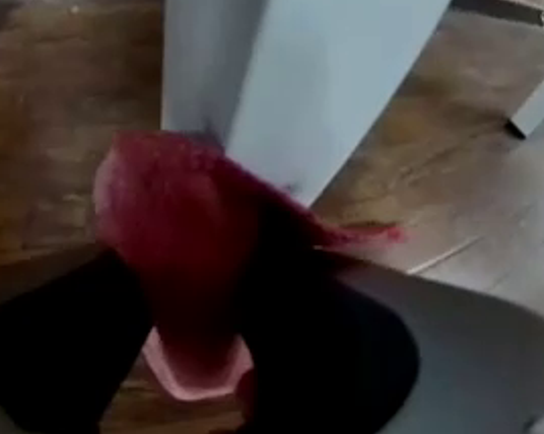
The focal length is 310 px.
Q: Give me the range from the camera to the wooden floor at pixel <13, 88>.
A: approx. 31.9 centimetres
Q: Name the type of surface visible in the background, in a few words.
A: brown wooden floor
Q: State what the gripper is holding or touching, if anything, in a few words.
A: a red cloth
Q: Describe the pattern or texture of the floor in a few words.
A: wood grain planks
